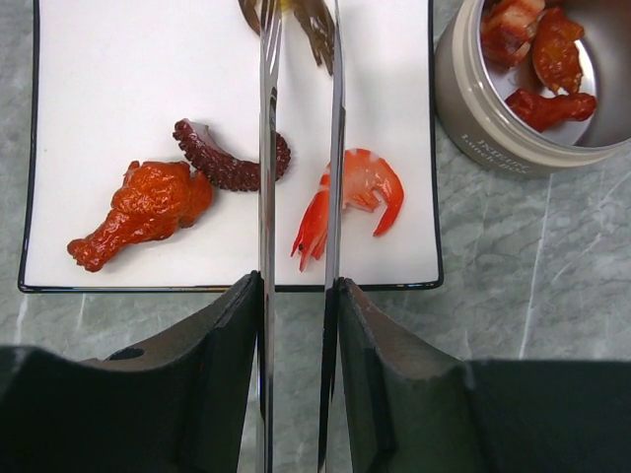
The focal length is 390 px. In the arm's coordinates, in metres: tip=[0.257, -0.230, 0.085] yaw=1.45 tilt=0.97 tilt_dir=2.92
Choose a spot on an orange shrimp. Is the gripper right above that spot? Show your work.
Orange shrimp: at (369, 174)
Going straight down, the gripper lands at: (288, 281)
Error right in the picture: about 0.042 m
Error up in the picture: about 0.058 m
Picture right, in the arm's axes = (cos(yaw), sin(yaw)) = (cos(1.45), sin(1.45)) = (0.121, 0.993)
Picture up, in the arm's axes = (-sin(yaw), cos(yaw)) = (-0.993, 0.121)
Move = error right * picture right + error up * picture up = 0.042 * (0.121, 0.993) + 0.058 * (-0.993, 0.121) = (-0.053, 0.049) m
New position = tip + move = (0.257, -0.230) + (-0.053, 0.049) = (0.204, -0.181) m
Distance to move = sqrt((-0.053)^2 + 0.049^2) = 0.072 m
Lined up (within 0.02 m)? 0.072 >= 0.02, so no
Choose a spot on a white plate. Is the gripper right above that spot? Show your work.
White plate: at (130, 66)
Going straight down, the gripper lands at: (288, 281)
Error right in the picture: about -0.087 m
Error up in the picture: about 0.114 m
Picture right, in the arm's axes = (cos(yaw), sin(yaw)) = (cos(1.45), sin(1.45)) = (0.121, 0.993)
Picture up, in the arm's axes = (-sin(yaw), cos(yaw)) = (-0.993, 0.121)
Move = error right * picture right + error up * picture up = -0.087 * (0.121, 0.993) + 0.114 * (-0.993, 0.121) = (-0.124, -0.073) m
New position = tip + move = (0.257, -0.230) + (-0.124, -0.073) = (0.133, -0.303) m
Distance to move = sqrt((-0.124)^2 + (-0.073)^2) = 0.144 m
Lined up (within 0.02 m)? 0.144 >= 0.02, so no
